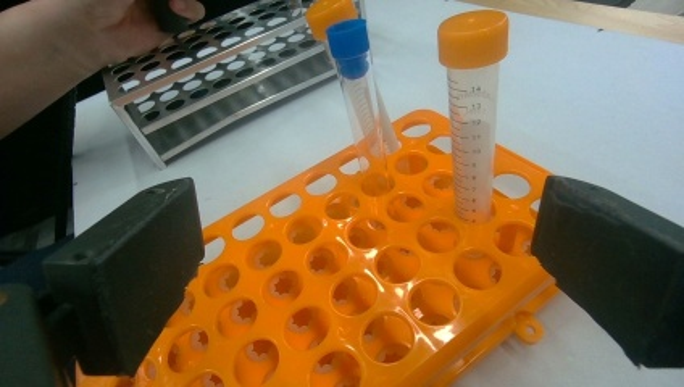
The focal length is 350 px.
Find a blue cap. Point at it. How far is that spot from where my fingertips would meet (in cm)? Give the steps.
Where the fingertips would meet: at (369, 220), depth ~ 11.2 cm
Blue cap: at (347, 33), depth ~ 13.1 cm
Ahead = object depth - fingertip depth = 13.1 - 11.2 = 1.9 cm
Right of the fingertips ~ -0.6 cm
Down from the fingertips ~ -6.9 cm
Total distance = sqrt(ahead**2 + right**2 + down**2) = sqrt(1.9**2 + (-0.6)**2 + (-6.9)**2) = 7.2 cm
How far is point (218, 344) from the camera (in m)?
0.139
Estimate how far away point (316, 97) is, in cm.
35.3
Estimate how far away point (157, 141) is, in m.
0.317
